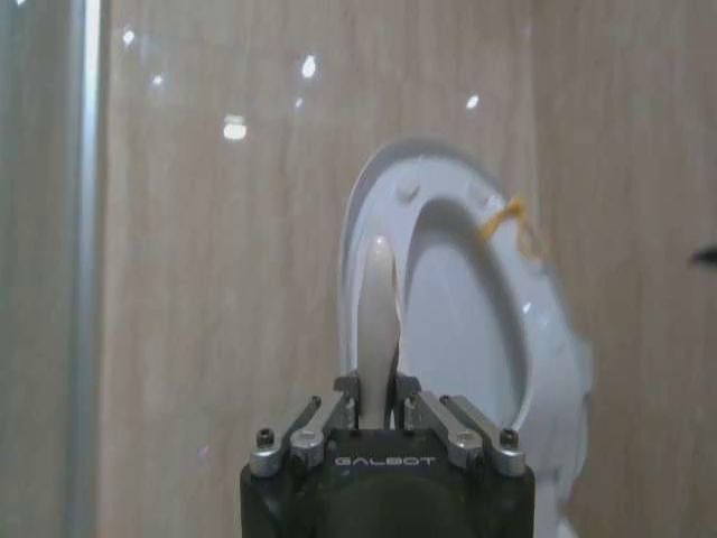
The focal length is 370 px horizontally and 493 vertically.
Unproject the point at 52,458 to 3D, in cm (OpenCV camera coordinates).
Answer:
(-48.8, 22.0, 57.9)

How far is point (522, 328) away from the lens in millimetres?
572

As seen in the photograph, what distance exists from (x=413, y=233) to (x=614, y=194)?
546mm

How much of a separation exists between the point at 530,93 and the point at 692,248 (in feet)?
1.757

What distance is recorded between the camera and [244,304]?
2.504 ft

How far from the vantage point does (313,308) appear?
812mm

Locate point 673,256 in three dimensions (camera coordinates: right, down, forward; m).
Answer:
(0.610, -0.026, 0.696)

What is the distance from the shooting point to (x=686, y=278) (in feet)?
2.223

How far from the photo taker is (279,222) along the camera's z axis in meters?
0.812

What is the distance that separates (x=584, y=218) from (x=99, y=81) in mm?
1084

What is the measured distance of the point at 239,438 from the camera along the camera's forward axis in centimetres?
72.1

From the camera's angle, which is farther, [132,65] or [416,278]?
[132,65]

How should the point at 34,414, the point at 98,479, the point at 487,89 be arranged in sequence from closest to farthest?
the point at 34,414, the point at 98,479, the point at 487,89

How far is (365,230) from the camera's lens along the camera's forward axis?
1.861 feet

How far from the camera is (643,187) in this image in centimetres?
75.0

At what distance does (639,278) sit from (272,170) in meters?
0.810

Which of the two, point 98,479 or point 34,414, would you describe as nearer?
point 34,414

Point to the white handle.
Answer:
[379, 296]
